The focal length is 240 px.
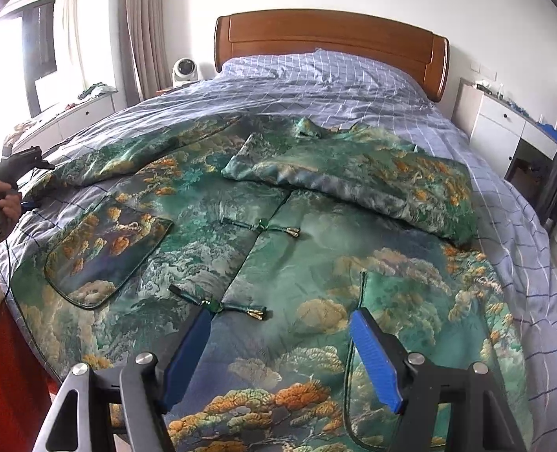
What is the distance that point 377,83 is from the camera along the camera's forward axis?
1.139 metres

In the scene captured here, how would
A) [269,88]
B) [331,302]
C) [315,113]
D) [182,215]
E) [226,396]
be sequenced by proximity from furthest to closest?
1. [269,88]
2. [315,113]
3. [182,215]
4. [331,302]
5. [226,396]

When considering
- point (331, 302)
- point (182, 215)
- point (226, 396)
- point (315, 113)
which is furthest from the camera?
point (315, 113)

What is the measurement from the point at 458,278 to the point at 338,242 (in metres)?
0.135

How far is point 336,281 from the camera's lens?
18.7 cm

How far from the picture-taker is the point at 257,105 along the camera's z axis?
0.707 metres

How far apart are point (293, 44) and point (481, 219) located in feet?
5.703

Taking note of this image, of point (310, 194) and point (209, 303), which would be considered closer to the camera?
point (209, 303)

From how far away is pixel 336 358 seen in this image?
5.36 inches

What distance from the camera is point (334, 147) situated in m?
0.365

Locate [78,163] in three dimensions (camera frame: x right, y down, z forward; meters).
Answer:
(-0.405, -0.138, 0.357)

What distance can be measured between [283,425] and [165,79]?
8.823ft

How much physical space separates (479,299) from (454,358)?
80 millimetres

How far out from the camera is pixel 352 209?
10.59 inches

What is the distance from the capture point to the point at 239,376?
0.128 m

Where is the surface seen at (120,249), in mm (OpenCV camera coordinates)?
(-165, 22, 215)

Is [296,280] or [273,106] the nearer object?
[296,280]

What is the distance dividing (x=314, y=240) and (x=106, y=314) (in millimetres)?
200

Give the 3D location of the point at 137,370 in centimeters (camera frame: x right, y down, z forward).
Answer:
(-4.6, 4.6, 5.8)

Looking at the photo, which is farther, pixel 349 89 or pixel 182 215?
pixel 349 89

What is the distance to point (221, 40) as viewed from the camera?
1.526 meters

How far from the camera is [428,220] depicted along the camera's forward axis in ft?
0.823

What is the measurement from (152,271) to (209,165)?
0.666ft
